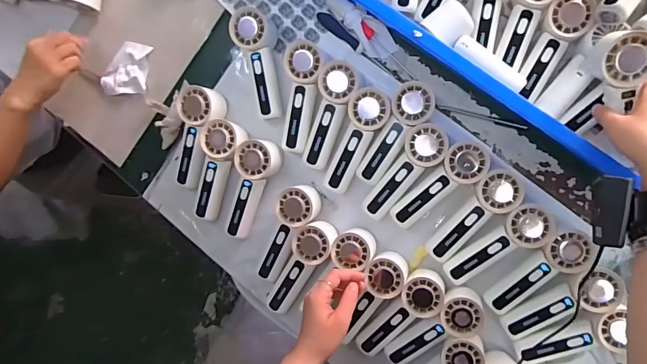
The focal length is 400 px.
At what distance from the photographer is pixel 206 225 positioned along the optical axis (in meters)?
0.672

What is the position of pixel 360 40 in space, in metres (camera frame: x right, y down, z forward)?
(0.057, -0.209, 0.592)

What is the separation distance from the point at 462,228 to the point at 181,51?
53.0cm

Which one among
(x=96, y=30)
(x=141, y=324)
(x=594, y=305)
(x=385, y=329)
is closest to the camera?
(x=594, y=305)

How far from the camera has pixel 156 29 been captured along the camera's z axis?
70.5 centimetres

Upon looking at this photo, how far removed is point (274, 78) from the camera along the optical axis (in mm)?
628

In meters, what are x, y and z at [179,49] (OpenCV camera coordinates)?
(-0.237, -0.219, 0.688)

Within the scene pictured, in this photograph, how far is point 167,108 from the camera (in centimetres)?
68.5

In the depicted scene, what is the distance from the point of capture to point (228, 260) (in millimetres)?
679

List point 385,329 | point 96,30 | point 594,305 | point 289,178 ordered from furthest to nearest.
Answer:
point 96,30 > point 289,178 > point 385,329 > point 594,305

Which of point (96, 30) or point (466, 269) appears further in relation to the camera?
point (96, 30)

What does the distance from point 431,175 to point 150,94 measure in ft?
1.586

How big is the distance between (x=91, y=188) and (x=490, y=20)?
1.325 m

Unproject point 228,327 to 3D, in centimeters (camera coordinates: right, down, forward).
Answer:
(-34.1, 52.8, 145.6)

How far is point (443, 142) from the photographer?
0.529 meters

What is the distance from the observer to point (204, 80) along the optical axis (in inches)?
26.66

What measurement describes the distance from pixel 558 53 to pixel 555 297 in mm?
329

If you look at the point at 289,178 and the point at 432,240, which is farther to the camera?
the point at 289,178

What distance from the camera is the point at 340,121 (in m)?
0.587

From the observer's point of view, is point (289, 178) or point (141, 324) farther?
point (141, 324)

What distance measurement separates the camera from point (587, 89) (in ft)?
1.698

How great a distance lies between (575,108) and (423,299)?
32.9cm

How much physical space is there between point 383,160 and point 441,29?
0.191m
